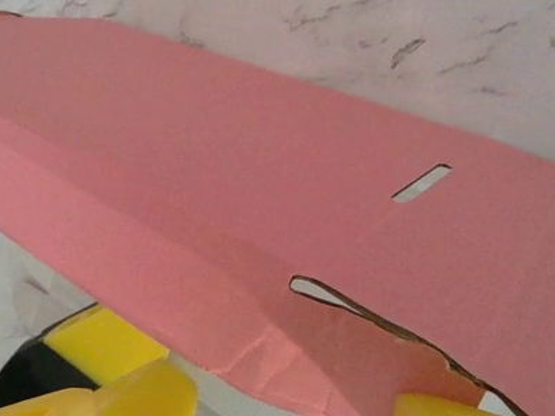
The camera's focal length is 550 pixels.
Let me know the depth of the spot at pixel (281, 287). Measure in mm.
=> 99 millimetres
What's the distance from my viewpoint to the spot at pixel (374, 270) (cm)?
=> 10.6 centimetres
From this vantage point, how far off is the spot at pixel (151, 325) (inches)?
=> 4.5 inches
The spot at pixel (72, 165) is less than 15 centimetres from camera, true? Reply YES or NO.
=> YES
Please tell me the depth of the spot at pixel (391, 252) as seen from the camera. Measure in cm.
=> 11.4 centimetres
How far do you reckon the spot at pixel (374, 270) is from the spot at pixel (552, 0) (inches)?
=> 5.3 inches
